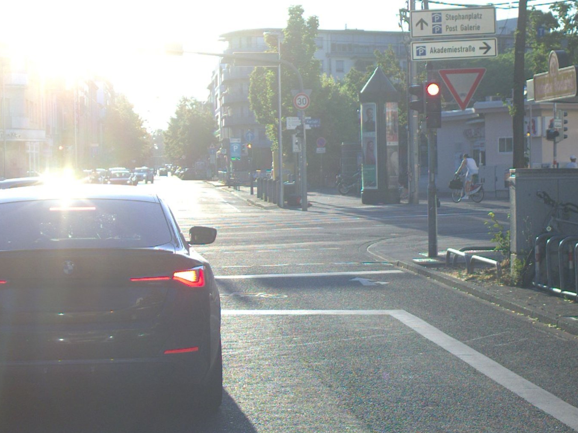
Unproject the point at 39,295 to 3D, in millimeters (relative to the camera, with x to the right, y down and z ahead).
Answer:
(-1452, 455, 8497)

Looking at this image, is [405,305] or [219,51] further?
[219,51]

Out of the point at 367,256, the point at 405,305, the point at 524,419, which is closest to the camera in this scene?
the point at 524,419

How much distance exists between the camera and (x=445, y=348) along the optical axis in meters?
13.0

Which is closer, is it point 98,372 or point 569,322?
point 98,372

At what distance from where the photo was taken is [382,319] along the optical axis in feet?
50.9

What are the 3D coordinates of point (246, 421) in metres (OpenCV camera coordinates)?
(-0.26, 1.26, 9.05)

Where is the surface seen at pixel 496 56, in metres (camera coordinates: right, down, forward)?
(3.59, -2.77, 25.47)

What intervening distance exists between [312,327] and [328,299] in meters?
3.18

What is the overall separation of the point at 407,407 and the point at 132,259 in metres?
2.30

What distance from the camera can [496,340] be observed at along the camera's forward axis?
44.6 ft

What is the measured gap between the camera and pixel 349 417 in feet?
30.3

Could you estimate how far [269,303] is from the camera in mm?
16823

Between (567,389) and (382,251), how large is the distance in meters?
17.7

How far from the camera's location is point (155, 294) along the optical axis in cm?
846

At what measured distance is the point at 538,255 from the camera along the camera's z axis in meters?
18.8

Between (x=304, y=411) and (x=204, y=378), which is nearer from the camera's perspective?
(x=204, y=378)

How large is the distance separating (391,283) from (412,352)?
7745 mm

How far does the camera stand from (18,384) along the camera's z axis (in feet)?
27.2

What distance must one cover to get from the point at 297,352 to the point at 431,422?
351 cm

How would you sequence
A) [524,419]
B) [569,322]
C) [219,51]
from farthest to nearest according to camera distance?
[219,51] > [569,322] > [524,419]

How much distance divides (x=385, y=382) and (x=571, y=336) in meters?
3.79

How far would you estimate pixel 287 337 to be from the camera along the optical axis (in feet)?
45.3
